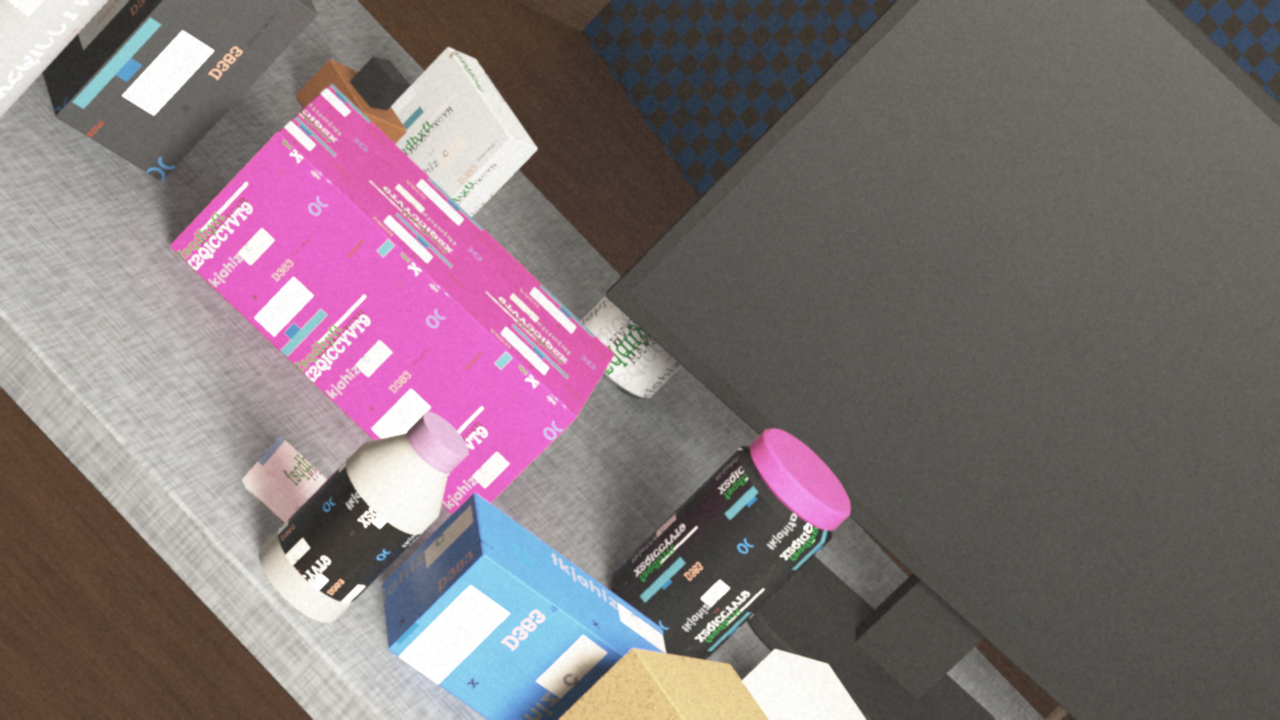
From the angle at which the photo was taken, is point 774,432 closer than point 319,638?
No

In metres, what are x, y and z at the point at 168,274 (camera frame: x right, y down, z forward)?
(-0.256, -0.046, 2.417)

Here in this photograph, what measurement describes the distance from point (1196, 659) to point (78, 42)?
793 mm

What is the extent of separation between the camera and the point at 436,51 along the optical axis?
5892 mm

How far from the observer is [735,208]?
8.756 ft

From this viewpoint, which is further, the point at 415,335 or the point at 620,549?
the point at 620,549

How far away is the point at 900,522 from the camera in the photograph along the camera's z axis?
8.949 ft

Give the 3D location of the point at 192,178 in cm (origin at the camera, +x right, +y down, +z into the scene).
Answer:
(-25.6, -10.4, 254.8)

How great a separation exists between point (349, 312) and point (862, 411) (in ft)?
1.31

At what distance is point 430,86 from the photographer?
2811mm

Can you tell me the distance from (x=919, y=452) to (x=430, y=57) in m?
3.21

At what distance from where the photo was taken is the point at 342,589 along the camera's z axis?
2220 millimetres

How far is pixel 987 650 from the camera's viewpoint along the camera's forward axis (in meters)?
5.75

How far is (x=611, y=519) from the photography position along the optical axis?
8.669 feet

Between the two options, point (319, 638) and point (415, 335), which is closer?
point (319, 638)

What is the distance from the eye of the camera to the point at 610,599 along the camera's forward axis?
2.33 meters

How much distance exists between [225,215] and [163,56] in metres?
0.10
